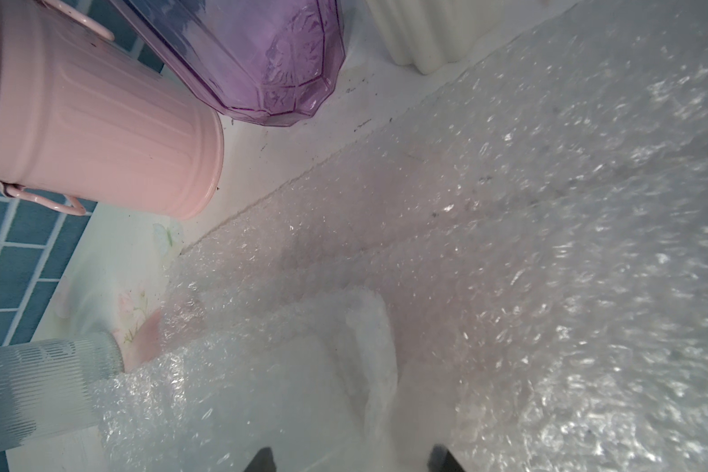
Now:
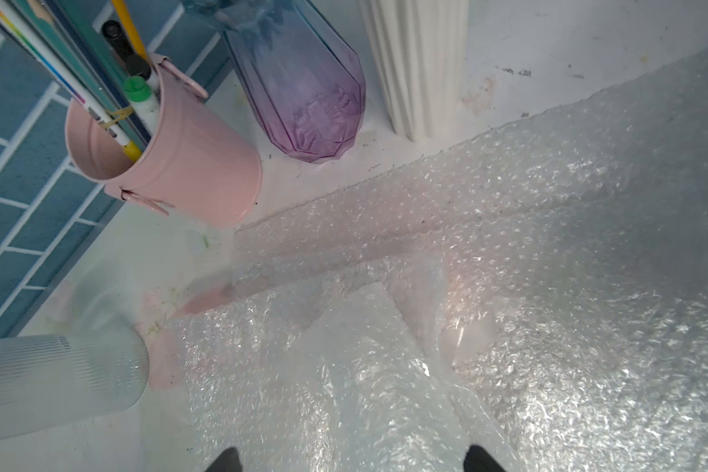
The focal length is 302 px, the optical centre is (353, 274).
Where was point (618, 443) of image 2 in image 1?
out of view
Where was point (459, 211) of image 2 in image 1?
[503, 200]
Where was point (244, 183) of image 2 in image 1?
[189, 162]
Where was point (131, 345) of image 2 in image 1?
[108, 354]
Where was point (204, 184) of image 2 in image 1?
[117, 168]
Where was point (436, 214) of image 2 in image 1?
[459, 205]
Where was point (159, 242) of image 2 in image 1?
[131, 237]
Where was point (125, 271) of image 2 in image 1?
[106, 268]
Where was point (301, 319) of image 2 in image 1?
[263, 355]
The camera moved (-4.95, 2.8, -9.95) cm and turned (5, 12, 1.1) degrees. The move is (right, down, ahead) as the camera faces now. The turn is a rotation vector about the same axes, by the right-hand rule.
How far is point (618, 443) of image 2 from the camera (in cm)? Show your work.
In image 1: out of view, so can't triangulate
Estimated depth ~ 20.0 cm
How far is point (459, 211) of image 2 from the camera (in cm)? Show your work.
In image 1: (503, 200)
Lens distortion: small
Without the rotation = (503, 200) rotated by (-5, -12, -1.1) degrees = (428, 230)
Parallax in x = 428 - 459 = -31 px
Pixels from centre = 428 - 353 = 75 px
Depth = (focal length * move right - pixels from centre * move ahead) / parallax = (302 * (-4.95) - 75 * (-9.95)) / (-31) = (-1494.9 - (-746.25)) / (-31) = -748.65 / (-31) = 24.1 cm
